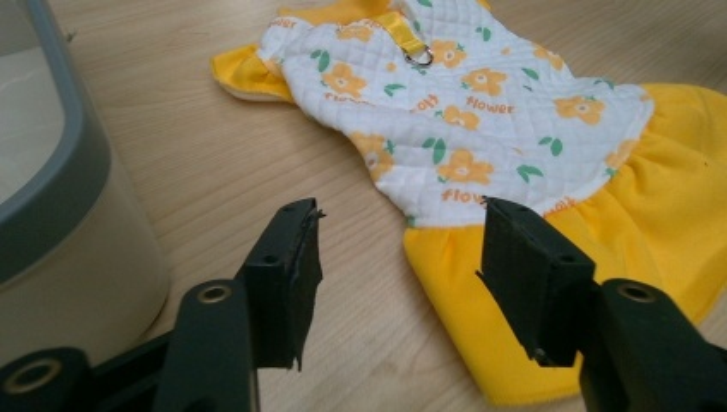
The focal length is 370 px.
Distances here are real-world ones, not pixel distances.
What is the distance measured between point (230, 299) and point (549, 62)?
0.287 meters

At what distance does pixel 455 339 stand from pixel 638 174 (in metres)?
0.145

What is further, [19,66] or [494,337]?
[19,66]

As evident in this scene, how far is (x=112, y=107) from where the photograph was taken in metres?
0.235

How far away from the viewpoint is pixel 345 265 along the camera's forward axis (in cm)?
17.7

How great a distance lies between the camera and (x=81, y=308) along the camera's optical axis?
0.114 m

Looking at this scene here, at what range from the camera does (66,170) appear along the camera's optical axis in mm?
88

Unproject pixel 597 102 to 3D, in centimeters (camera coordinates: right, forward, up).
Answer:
(14.4, 22.7, 6.4)

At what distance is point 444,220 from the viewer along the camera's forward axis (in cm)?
18.3

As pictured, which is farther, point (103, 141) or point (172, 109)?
point (172, 109)

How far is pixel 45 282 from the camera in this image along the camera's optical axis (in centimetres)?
9.7

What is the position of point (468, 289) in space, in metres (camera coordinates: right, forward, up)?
(0.045, 0.160, -0.036)

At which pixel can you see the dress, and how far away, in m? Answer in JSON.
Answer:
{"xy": [479, 110], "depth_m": 0.232}

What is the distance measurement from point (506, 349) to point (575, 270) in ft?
0.297

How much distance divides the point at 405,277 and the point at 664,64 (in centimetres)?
29.2

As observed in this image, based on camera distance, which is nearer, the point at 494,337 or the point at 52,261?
the point at 52,261

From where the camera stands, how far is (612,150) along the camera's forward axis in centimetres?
21.3

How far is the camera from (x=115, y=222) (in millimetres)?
117
